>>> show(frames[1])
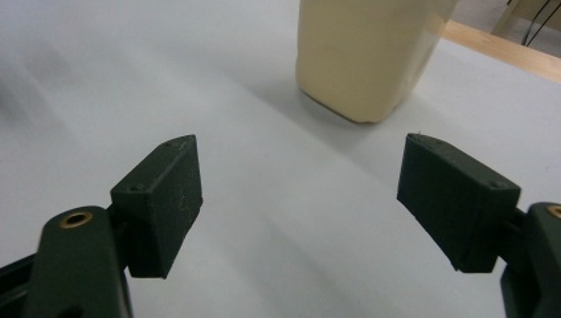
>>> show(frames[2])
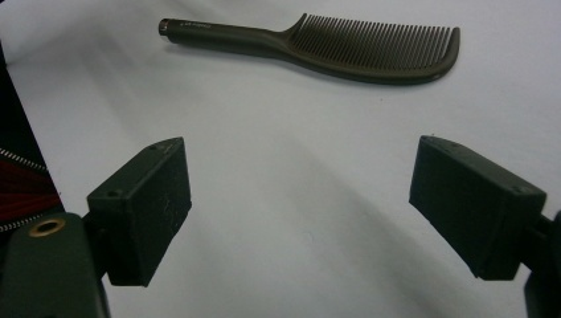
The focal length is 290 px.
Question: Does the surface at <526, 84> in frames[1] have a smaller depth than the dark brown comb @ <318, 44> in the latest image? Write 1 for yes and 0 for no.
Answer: 0

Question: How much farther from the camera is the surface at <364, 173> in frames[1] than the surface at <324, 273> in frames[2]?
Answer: 66 mm

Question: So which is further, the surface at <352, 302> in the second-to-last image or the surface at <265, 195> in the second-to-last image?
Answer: the surface at <265, 195> in the second-to-last image

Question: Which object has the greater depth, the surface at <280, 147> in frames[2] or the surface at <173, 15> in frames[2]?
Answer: the surface at <173, 15> in frames[2]

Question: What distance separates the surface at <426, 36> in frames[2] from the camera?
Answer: 177 mm

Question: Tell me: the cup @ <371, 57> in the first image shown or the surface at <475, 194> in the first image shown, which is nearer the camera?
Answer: the surface at <475, 194> in the first image shown

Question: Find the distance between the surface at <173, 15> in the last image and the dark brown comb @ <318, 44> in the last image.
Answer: 165 mm

